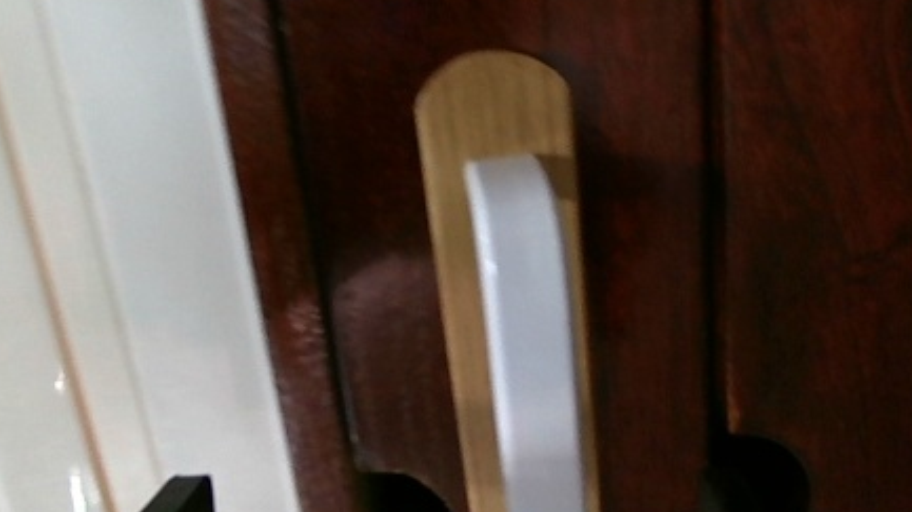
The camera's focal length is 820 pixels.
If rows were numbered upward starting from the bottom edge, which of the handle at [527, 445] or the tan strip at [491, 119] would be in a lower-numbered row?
the handle

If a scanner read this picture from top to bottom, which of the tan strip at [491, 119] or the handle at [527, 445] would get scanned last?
the handle

